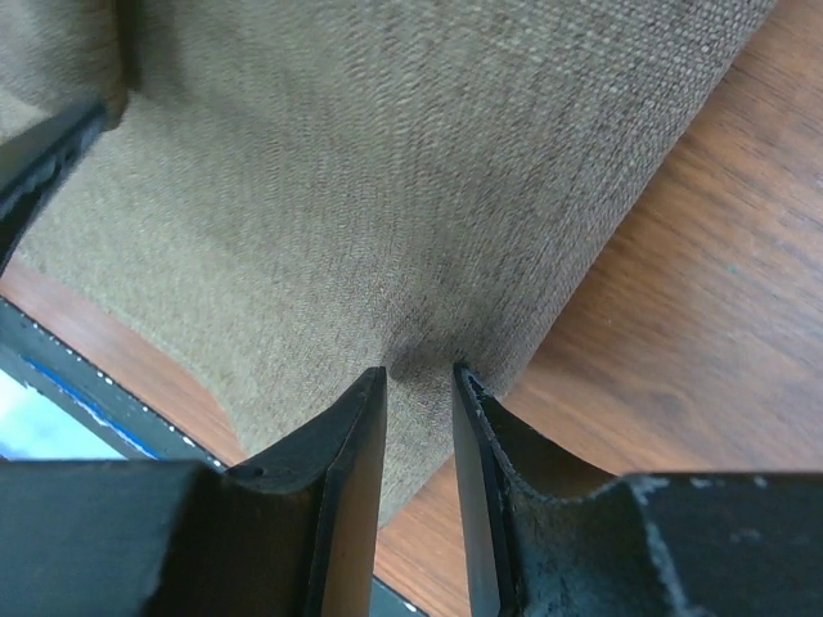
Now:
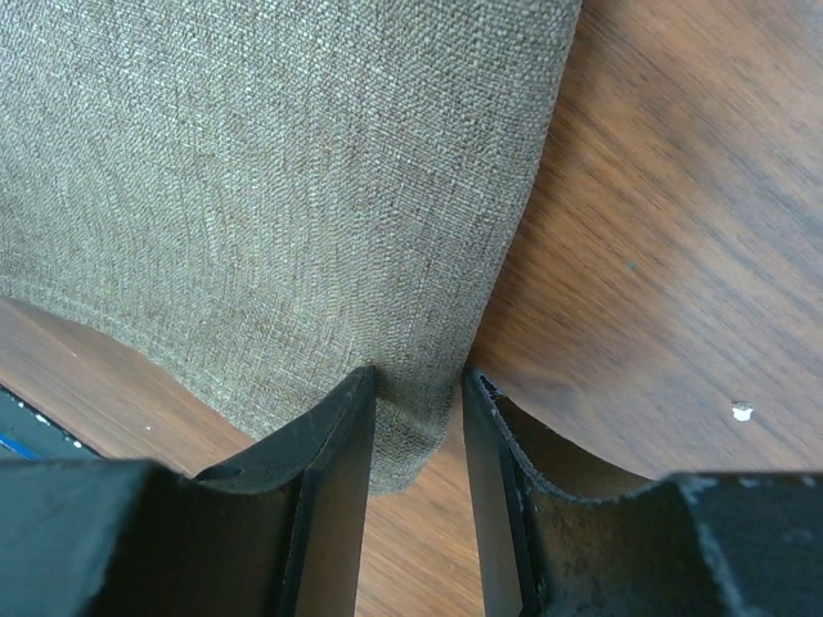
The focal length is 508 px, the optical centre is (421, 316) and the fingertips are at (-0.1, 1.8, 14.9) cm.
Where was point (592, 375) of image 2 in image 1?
[700, 385]
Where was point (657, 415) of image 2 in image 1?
[779, 425]
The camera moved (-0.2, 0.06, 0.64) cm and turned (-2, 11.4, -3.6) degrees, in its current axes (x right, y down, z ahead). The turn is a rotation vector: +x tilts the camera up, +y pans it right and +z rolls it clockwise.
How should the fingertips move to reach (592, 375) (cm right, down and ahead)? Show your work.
In image 1: (700, 385)
Lens distortion: small, but the parallax is too slight for a reliable depth
Depth ≈ 13.4 cm
Right of the camera = (x − centre x) × depth / focal length = (592 − 421) × 13.4 / 508 = 4.5 cm
Down from the camera = (y − centre y) × depth / focal length = (375 − 316) × 13.4 / 508 = 1.6 cm
Offset = (right, down, depth) − fingertips = (4.5, 1.6, 13.4) − (-0.1, 1.8, 14.9) = (4.6, -0.2, -1.5) cm
If I closed now, would that point be between the fingertips? maybe
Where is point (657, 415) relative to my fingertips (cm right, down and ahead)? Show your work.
In image 1: (779, 425)
Lens distortion: small, but the parallax is too slight for a reliable depth
Depth ≈ 13.5 cm
Right of the camera = (x − centre x) × depth / focal length = (657 − 421) × 13.5 / 508 = 6.3 cm
Down from the camera = (y − centre y) × depth / focal length = (415 − 316) × 13.5 / 508 = 2.6 cm
Offset = (right, down, depth) − fingertips = (6.3, 2.6, 13.5) − (-0.1, 1.8, 14.9) = (6.4, 0.8, -1.4) cm
If I closed now, would that point be between the fingertips? no
